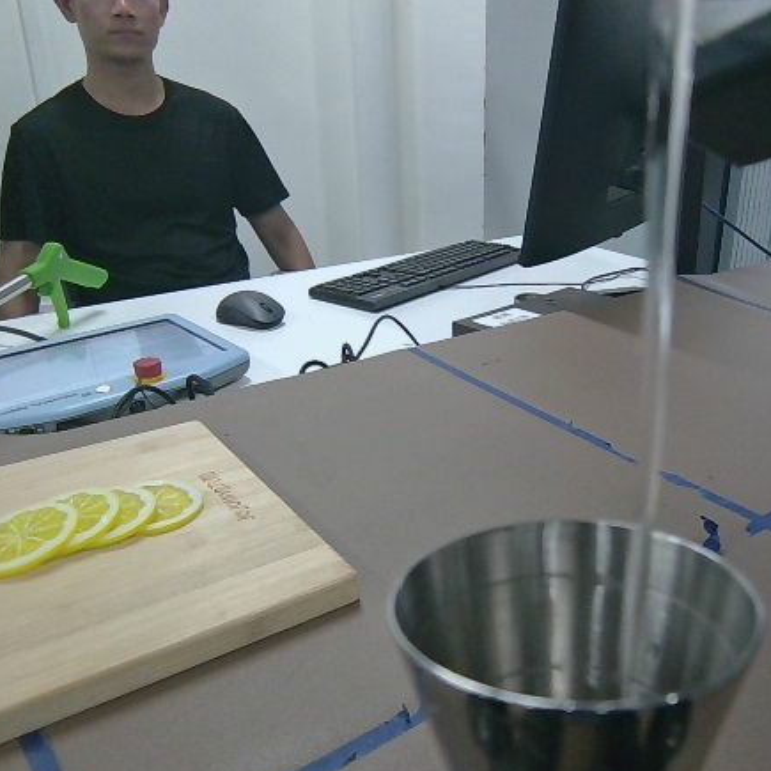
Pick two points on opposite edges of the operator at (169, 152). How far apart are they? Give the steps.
Actual span ≈ 48.6 cm
Edges: (6, 152), (264, 152)
Apparent span = 264 − 6 = 258 px
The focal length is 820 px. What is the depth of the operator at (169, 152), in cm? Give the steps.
Depth = focal length × actual span / apparent span = 820 × 48.6 / 258 = 154.5 cm
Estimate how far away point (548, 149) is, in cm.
89.1
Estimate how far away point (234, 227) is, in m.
1.805
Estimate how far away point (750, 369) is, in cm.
75.9
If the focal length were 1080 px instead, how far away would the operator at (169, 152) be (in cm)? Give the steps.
Depth = focal length × actual span / apparent span = 1080 × 48.6 / 258 = 203.4 cm
